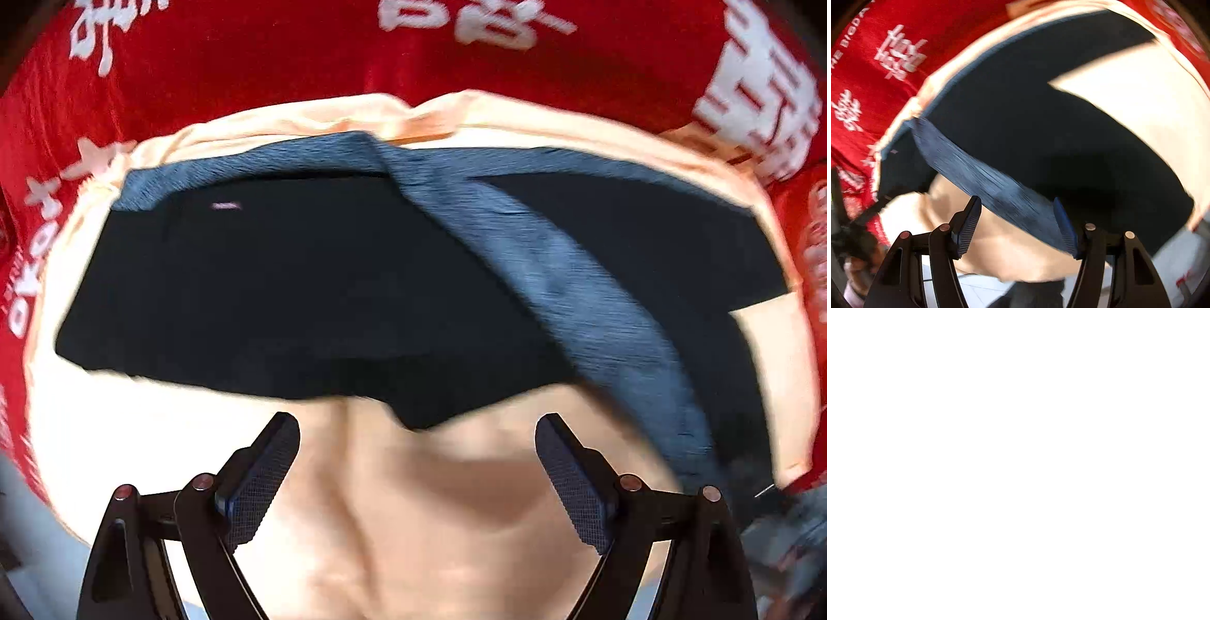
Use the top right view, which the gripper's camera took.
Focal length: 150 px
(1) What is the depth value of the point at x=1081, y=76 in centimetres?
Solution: 15.9 cm, roughly.
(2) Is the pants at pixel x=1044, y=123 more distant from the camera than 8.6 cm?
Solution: yes
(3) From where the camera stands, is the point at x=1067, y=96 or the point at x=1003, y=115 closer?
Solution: The point at x=1067, y=96 is closer.
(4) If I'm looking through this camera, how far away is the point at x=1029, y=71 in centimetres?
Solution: Its depth is about 19.0 cm.
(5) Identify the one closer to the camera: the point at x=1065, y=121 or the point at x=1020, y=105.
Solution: It's the point at x=1065, y=121.
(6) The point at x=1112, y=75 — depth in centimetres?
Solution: 13.8 cm from the camera.
